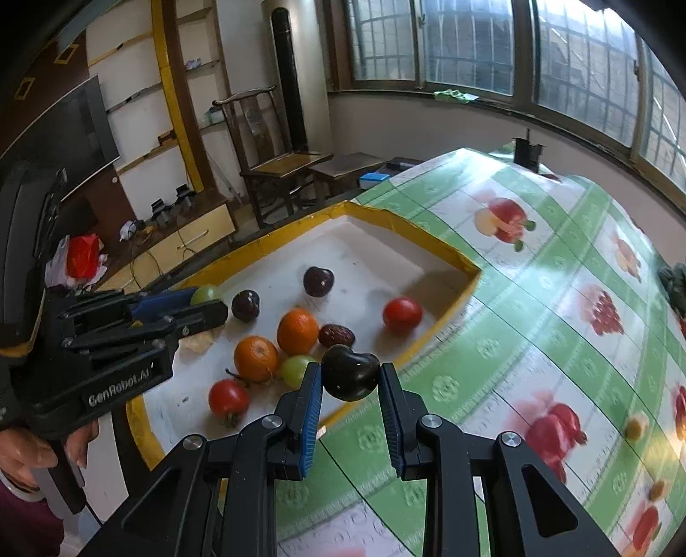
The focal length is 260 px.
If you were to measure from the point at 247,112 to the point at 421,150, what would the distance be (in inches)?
43.21

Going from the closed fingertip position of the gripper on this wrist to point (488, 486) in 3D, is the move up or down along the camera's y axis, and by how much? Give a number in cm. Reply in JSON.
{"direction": "down", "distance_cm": 2.0}

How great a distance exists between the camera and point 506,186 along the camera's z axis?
1.037 ft

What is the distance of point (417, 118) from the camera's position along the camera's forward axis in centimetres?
123.4

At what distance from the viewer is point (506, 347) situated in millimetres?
203

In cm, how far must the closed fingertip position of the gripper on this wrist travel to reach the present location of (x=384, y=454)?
7.8

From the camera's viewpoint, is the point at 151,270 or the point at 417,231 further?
the point at 151,270

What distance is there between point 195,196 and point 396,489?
2.09 m

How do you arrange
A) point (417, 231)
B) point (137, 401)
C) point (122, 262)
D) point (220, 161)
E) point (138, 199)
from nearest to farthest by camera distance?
point (137, 401) → point (417, 231) → point (122, 262) → point (138, 199) → point (220, 161)

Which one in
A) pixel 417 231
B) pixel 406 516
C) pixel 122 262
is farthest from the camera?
pixel 122 262

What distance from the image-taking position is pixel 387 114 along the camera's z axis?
1.35 m

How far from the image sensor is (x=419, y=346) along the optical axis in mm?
165

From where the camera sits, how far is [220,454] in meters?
0.07

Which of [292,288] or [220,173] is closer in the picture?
[292,288]

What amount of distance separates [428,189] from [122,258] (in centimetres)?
181.0

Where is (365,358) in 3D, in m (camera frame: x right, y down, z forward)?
(0.009, 0.024, 0.116)

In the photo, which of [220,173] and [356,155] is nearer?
[356,155]

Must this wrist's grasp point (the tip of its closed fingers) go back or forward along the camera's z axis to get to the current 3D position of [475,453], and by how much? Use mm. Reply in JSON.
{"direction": "back", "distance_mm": 65}

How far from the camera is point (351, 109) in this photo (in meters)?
1.52

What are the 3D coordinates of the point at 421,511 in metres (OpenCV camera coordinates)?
(0.050, 0.135, 0.128)

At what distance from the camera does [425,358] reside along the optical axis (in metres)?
0.21

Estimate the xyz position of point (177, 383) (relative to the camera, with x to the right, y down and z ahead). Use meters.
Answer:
(-0.155, 0.073, 0.202)

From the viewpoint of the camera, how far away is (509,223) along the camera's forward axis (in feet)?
0.95

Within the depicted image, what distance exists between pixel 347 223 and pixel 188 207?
1719 millimetres

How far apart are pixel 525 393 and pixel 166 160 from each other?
210.7 cm

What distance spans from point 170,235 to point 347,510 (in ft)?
5.57

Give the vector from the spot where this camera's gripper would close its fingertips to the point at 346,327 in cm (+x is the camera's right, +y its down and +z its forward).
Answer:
(0.0, -1.7, 10.1)
